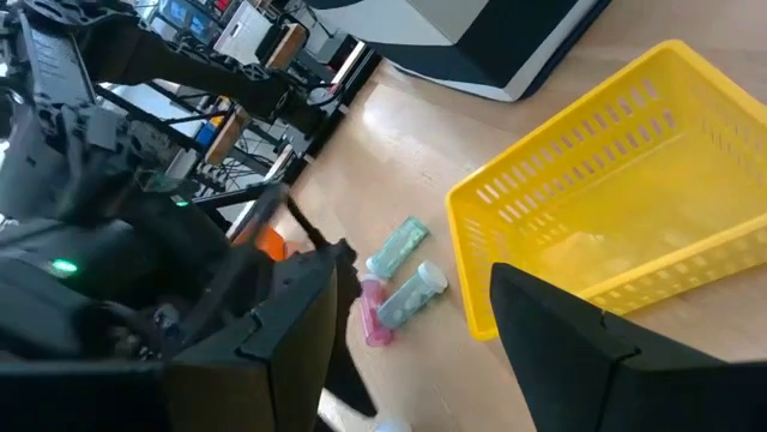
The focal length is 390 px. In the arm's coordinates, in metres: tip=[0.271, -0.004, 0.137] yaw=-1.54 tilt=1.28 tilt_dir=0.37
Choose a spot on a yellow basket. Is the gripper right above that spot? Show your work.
Yellow basket: at (616, 205)
Going straight down, the gripper lands at: (640, 403)
Error right in the picture ≈ 0.033 m, after correcting for the viewing angle (in raw pixels, the point is left of the landing spot)
Error up in the picture ≈ 0.106 m
Picture right, in the arm's axes = (cos(yaw), sin(yaw)) = (cos(-1.54), sin(-1.54)) = (0.031, -1.000)
Picture up, in the arm's axes = (-sin(yaw), cos(yaw)) = (1.000, 0.031)
Move = error right * picture right + error up * picture up = 0.033 * (0.031, -1.000) + 0.106 * (1.000, 0.031) = (0.107, -0.030) m
New position = tip + move = (0.271, -0.004) + (0.107, -0.030) = (0.378, -0.034) m
Distance to move = sqrt(0.107^2 + (-0.030)^2) = 0.111 m
Lined up (within 0.02 m)? 0.111 >= 0.02, so no
